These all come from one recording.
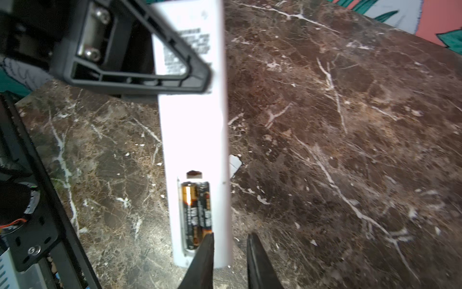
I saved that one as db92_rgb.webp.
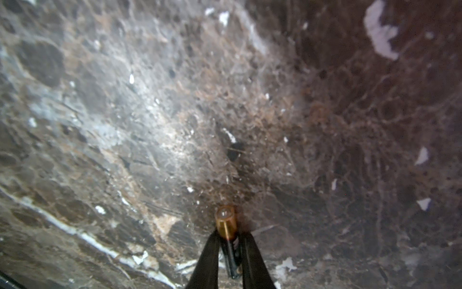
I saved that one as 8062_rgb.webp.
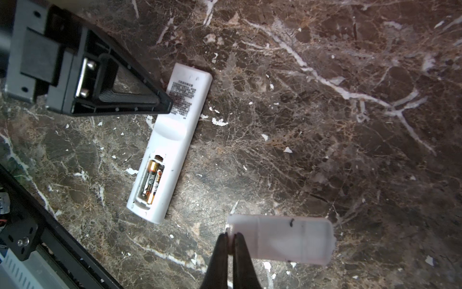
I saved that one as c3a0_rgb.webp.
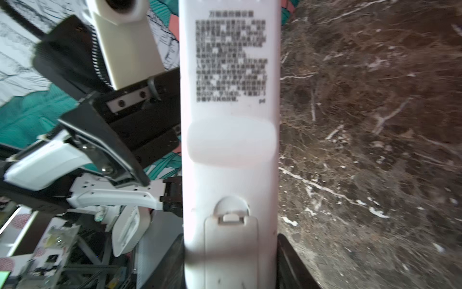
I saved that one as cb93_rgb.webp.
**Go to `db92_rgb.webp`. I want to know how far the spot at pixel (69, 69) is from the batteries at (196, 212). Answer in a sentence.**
I get 113 mm.

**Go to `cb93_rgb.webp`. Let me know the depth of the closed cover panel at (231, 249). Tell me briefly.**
Roughly 74 mm.

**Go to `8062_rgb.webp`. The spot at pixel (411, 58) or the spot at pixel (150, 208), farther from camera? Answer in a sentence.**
I'd go with the spot at pixel (150, 208).

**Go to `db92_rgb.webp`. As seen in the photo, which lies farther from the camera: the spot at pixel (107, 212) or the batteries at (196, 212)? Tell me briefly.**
The spot at pixel (107, 212).

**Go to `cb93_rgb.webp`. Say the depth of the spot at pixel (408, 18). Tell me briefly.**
Looks like 305 mm.

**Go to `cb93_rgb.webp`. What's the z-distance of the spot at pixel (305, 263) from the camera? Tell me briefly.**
About 273 mm.

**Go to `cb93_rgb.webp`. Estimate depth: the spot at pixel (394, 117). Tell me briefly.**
Somewhere near 263 mm.

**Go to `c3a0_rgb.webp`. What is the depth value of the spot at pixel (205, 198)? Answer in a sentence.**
It's about 199 mm away.

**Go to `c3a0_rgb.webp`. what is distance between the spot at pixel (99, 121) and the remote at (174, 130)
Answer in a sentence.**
It comes to 147 mm.

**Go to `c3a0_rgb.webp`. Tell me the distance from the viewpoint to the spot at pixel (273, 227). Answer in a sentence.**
I'd say 93 mm.

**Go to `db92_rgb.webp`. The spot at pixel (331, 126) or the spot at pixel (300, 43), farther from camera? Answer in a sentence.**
That's the spot at pixel (300, 43).

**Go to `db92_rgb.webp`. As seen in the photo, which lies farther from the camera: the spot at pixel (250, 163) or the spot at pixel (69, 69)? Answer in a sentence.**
That's the spot at pixel (250, 163).

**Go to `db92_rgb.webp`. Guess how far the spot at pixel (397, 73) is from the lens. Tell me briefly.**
Somewhere near 311 mm.

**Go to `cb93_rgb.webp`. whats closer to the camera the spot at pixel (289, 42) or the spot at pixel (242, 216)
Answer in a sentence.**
That's the spot at pixel (242, 216).

